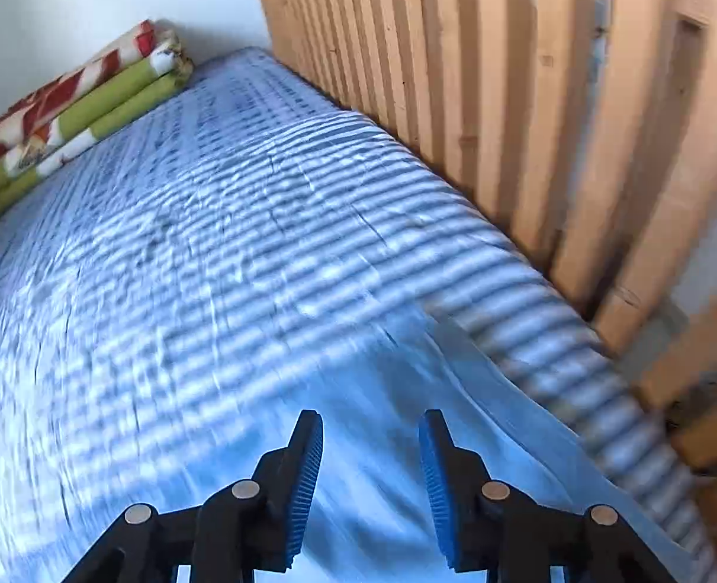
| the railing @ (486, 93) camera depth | 24 centimetres |
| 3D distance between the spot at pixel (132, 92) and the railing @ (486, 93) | 101 centimetres |
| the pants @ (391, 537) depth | 14 centimetres |
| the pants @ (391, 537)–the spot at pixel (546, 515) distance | 11 centimetres |
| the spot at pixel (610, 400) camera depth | 18 centimetres |
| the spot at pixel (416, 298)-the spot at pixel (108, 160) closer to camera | the spot at pixel (416, 298) |
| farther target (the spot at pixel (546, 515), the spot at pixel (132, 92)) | the spot at pixel (132, 92) |
